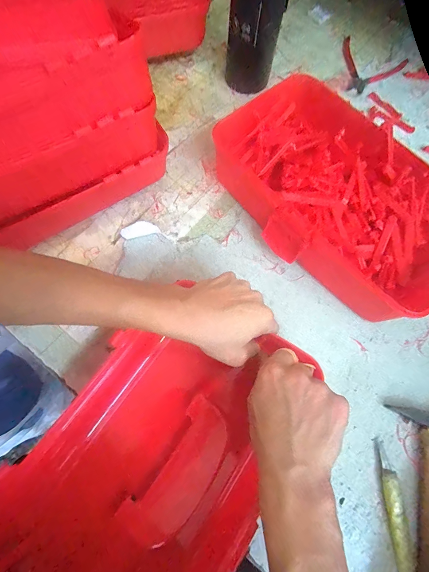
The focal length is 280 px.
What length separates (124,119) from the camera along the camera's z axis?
31.4cm

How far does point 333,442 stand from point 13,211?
40.2 cm

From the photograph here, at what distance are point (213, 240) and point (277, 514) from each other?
0.324 metres

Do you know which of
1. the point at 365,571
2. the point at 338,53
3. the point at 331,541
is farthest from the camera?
the point at 338,53

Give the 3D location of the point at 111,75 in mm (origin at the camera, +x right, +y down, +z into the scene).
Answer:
(-101, -207, 278)

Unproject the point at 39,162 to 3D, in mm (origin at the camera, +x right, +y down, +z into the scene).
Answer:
(-186, -132, 301)

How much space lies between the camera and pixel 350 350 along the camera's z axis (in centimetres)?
38.1

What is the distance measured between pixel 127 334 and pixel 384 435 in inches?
13.05

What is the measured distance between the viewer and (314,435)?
0.750ft

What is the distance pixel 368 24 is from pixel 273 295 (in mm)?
630

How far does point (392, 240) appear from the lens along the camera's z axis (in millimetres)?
382

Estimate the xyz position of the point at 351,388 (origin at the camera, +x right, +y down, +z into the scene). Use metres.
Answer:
(0.177, 0.132, 0.365)

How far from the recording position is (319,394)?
0.239 meters

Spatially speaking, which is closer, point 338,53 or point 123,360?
point 123,360

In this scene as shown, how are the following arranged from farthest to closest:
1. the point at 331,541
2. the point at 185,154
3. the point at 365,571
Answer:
the point at 185,154, the point at 365,571, the point at 331,541

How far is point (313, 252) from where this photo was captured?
398mm

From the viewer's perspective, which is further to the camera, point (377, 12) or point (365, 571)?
point (377, 12)

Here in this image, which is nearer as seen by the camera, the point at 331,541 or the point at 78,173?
the point at 331,541

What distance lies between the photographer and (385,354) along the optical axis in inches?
14.95

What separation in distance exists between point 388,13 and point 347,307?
0.669 m

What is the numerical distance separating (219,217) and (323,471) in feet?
1.113

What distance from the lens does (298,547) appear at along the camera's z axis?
0.192 meters

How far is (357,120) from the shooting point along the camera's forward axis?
399mm
